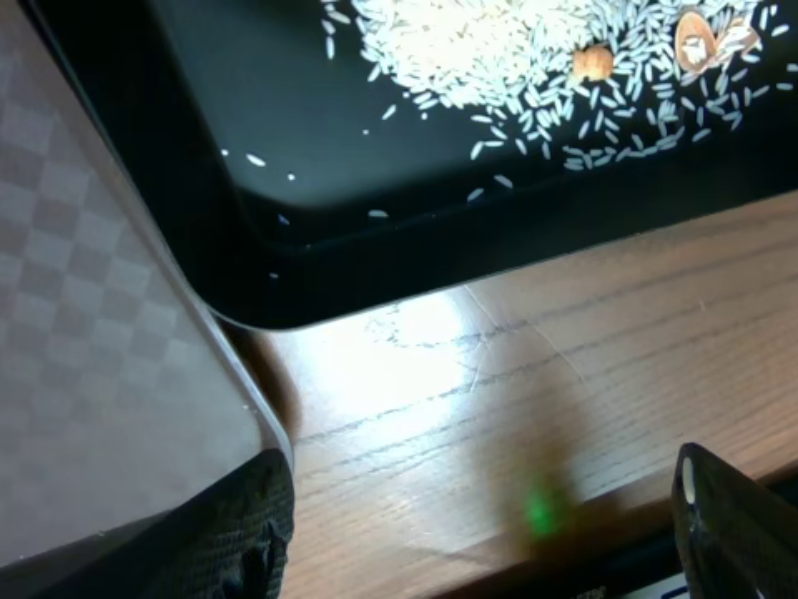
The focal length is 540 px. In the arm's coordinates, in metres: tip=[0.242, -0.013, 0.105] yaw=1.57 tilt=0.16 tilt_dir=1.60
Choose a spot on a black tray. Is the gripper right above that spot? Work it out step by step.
Black tray: pixel (205, 77)
Going straight down, the gripper lands at: (422, 261)
Gap right in the picture ≈ -0.065 m
Gap up in the picture ≈ 0.065 m
Picture right, in the arm's axes = (cos(yaw), sin(yaw)) = (cos(1.57), sin(1.57)) = (0.001, 1.000)
Picture up, in the arm's axes = (-sin(yaw), cos(yaw)) = (-1.000, 0.001)
Move = gap right · picture right + gap up · picture up = -0.065 · (0.001, 1.000) + 0.065 · (-1.000, 0.001) = (-0.065, -0.065) m
Target = tip + move = (0.242, -0.013) + (-0.065, -0.065) = (0.177, -0.078) m
Length of the move = √((-0.065)² + (-0.065)²) = 0.092 m
Lined up (within 0.02 m)? 0.092 ≥ 0.02, so no
